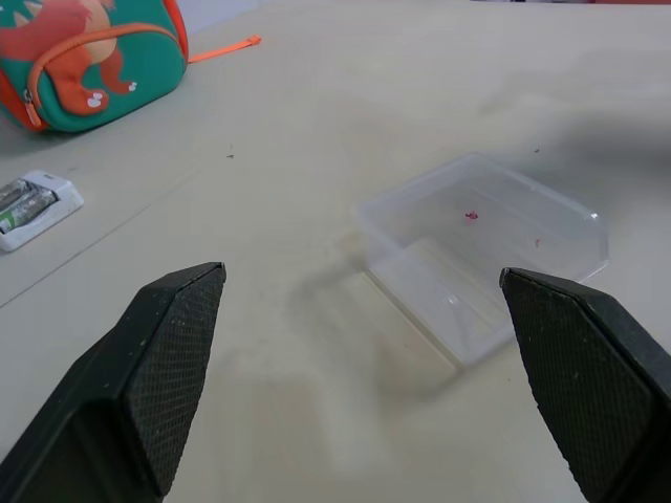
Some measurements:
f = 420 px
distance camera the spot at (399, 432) 0.175 m
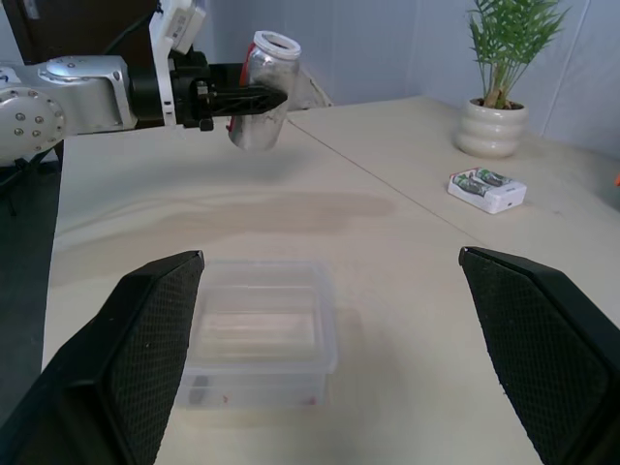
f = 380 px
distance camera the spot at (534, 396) 0.072 m
